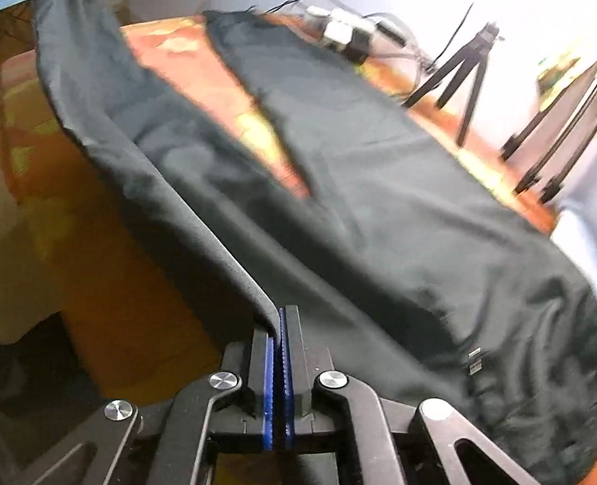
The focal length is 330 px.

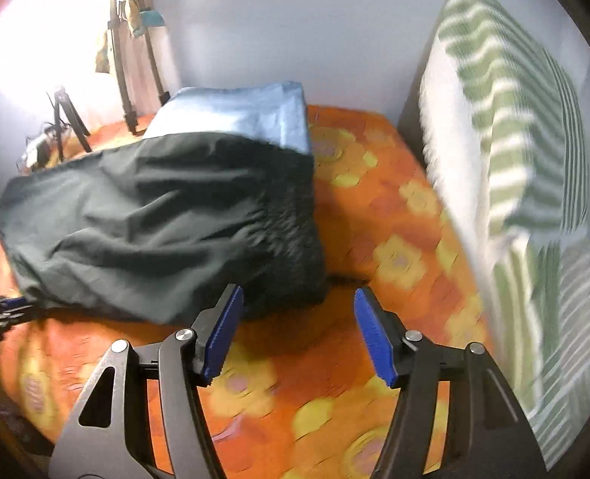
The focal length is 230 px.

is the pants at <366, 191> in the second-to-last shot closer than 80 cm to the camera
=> yes
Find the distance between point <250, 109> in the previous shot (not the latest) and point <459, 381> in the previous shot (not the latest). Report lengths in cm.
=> 34.0 cm
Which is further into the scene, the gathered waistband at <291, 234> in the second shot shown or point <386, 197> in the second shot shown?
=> point <386, 197> in the second shot shown
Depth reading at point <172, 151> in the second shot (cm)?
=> 21.0 cm
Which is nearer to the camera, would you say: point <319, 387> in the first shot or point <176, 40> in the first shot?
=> point <319, 387> in the first shot
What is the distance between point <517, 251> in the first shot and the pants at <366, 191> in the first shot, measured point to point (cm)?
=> 21.2 cm
